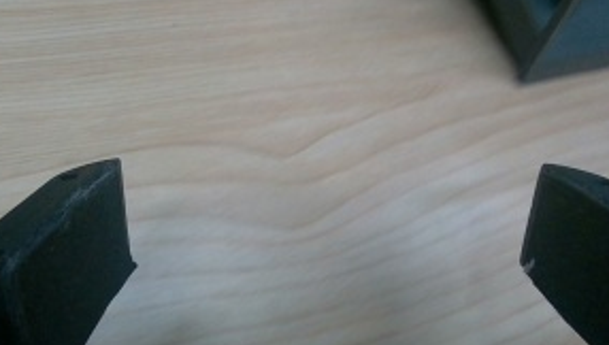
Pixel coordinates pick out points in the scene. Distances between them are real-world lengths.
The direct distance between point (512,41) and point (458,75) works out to 1 in.
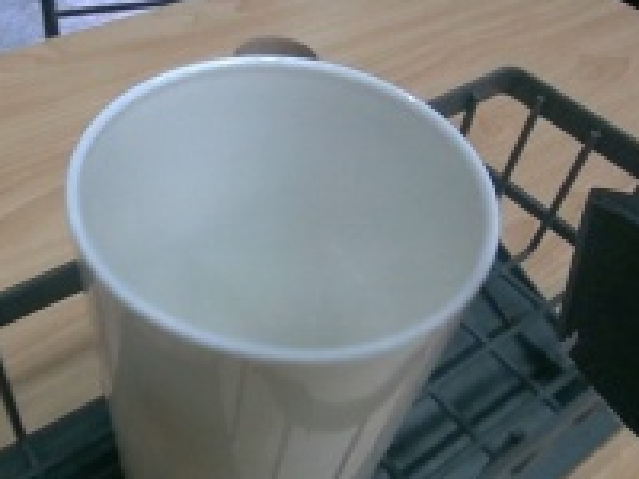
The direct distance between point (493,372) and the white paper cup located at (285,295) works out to 4 in.
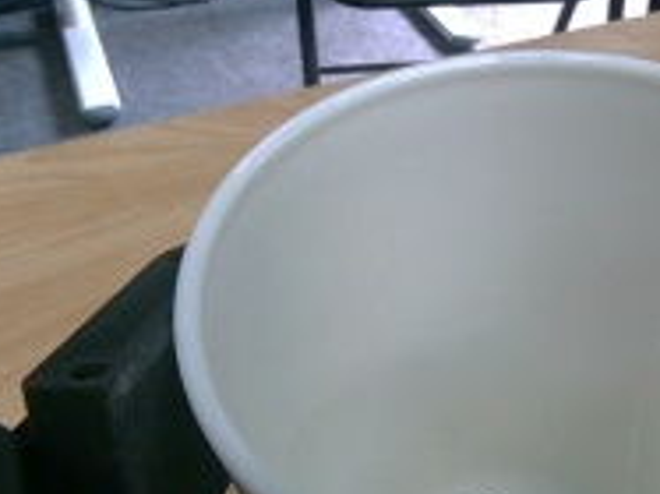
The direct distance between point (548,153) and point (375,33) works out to 64 in.
